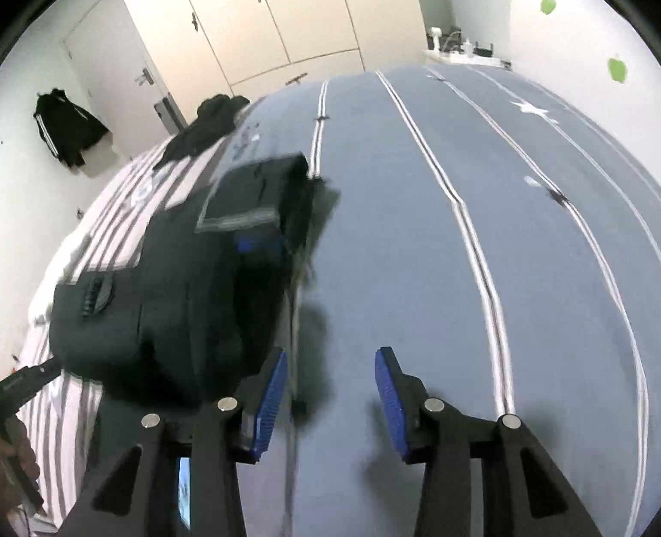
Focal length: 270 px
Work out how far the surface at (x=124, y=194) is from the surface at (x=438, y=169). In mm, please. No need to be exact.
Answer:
941
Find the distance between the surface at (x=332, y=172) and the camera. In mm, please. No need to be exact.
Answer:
374
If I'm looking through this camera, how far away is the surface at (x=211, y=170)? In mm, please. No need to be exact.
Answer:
513
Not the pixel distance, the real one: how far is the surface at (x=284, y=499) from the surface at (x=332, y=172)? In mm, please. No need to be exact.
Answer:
393
